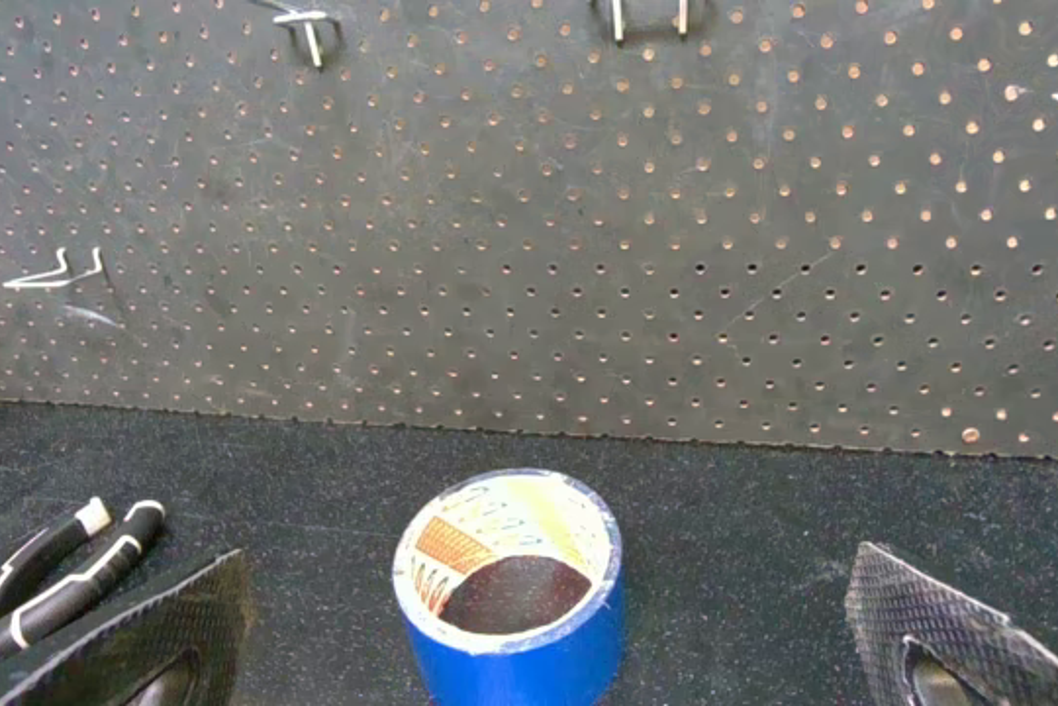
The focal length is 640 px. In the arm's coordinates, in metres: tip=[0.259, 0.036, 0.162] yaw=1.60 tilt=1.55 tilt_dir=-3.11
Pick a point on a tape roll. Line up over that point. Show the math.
Tape roll: at (512, 587)
Spot straight below the gripper: below the picture
Offset right in the picture ≈ -0.032 m
Offset up in the picture ≈ 0.134 m
Picture right, in the arm's axes = (cos(yaw), sin(yaw)) = (cos(1.60), sin(1.60)) = (-0.029, 1.000)
Picture up, in the arm's axes = (-sin(yaw), cos(yaw)) = (-1.000, -0.029)
Move = offset right · picture right + offset up · picture up = -0.032 · (-0.029, 1.000) + 0.134 · (-1.000, -0.029) = (-0.133, -0.036) m
Target = tip + move = (0.259, 0.036) + (-0.133, -0.036) = (0.126, 0.000) m
Distance to move = √((-0.133)² + (-0.036)²) = 0.138 m
Lined up before moving (within 0.02 m)? 0.138 ≥ 0.02, so no
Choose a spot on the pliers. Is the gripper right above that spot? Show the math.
Pliers: at (46, 559)
Spot straight below the gripper: below the picture
Offset right in the picture ≈ -0.277 m
Offset up in the picture ≈ 0.160 m
Picture right, in the arm's axes = (cos(yaw), sin(yaw)) = (cos(1.60), sin(1.60)) = (-0.029, 1.000)
Picture up, in the arm's axes = (-sin(yaw), cos(yaw)) = (-1.000, -0.029)
Move = offset right · picture right + offset up · picture up = -0.277 · (-0.029, 1.000) + 0.160 · (-1.000, -0.029) = (-0.152, -0.282) m
Target = tip + move = (0.259, 0.036) + (-0.152, -0.282) = (0.107, -0.246) m
Distance to move = √((-0.152)² + (-0.282)²) = 0.320 m
Lined up (within 0.02 m)? 0.320 ≥ 0.02, so no
